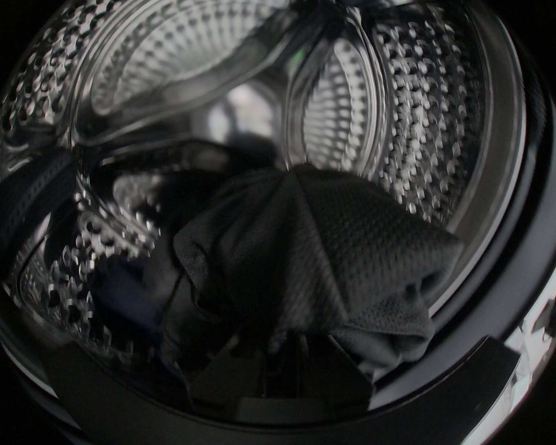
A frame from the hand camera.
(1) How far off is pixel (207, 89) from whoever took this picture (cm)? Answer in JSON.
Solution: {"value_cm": 10.5}
